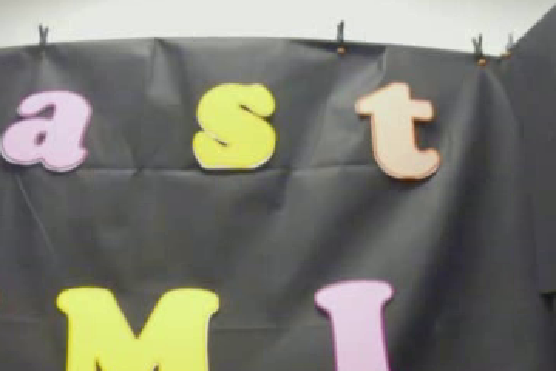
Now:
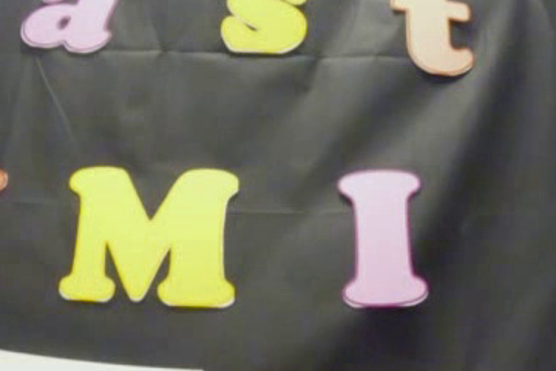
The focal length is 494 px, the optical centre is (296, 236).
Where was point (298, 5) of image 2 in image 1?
[266, 116]
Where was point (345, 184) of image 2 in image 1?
[321, 297]
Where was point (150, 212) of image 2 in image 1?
[136, 330]
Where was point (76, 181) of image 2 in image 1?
[63, 301]
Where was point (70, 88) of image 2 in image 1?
[50, 207]
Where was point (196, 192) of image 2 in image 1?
[179, 311]
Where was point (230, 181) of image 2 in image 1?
[211, 299]
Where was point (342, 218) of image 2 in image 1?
[320, 330]
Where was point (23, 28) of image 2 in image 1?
[2, 143]
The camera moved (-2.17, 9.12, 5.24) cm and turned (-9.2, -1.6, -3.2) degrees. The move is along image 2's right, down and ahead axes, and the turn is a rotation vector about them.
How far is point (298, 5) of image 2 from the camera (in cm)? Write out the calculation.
Match in image 1: (266, 116)
Lens distortion: too large to triangulate
Estimated depth ≈ 99.0 cm
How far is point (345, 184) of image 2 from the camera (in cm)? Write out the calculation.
Match in image 1: (321, 297)
Lens distortion: too large to triangulate
Estimated depth ≈ 93.5 cm
